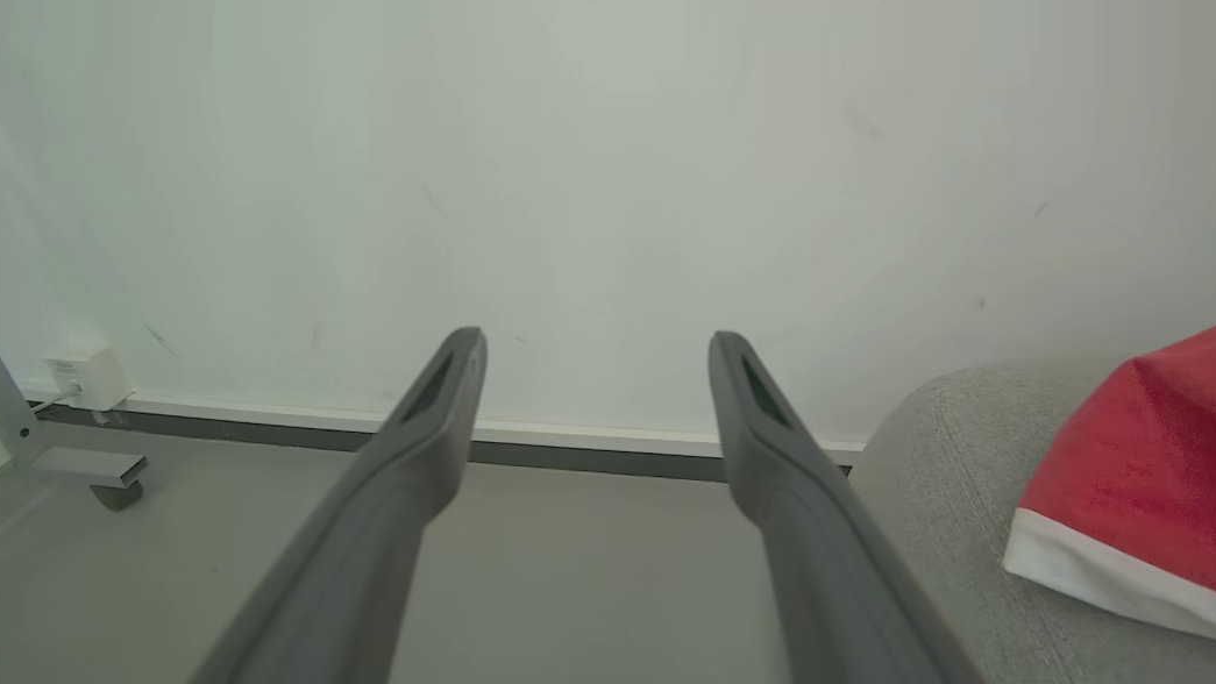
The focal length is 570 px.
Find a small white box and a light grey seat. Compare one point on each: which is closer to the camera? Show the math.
Small white box: at (86, 368), depth ~ 79.4 cm
Light grey seat: at (955, 453), depth ~ 29.8 cm
Depths: 29.8 < 79.4
Closer to the camera: light grey seat
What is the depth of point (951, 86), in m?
0.468
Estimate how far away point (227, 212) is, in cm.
67.3
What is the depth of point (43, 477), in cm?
73.3
